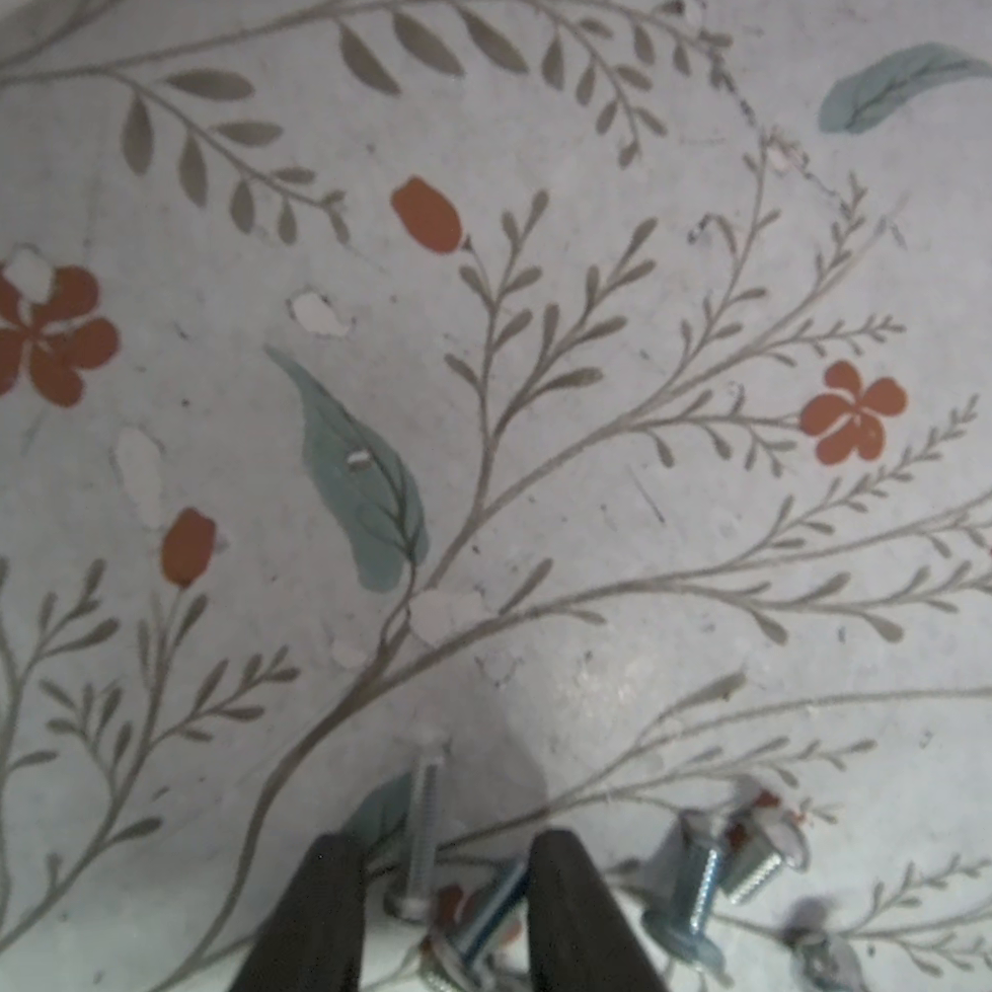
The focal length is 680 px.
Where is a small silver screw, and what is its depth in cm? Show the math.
Position in the image: (773, 848)
Edges: (723, 871), (799, 829)
Apparent size = sqrt((799 - 723)^2 + (871 - 829)^2) = 87 px
Real size: about 1.3 cm
Distance = focal length * real size / apparent size = 680 * 1.3 / 87 = 10.2 cm
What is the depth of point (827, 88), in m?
0.09
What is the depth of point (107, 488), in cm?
8.5
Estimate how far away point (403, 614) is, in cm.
9.1
